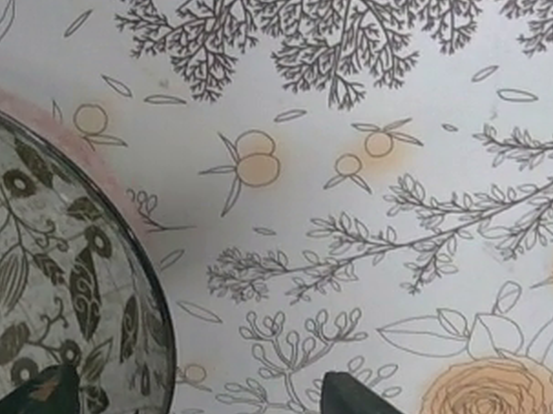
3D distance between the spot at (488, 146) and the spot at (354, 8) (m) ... 0.05
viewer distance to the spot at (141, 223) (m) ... 0.19
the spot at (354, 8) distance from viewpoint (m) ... 0.17
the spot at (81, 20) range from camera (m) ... 0.17
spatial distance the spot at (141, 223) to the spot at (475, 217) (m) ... 0.09
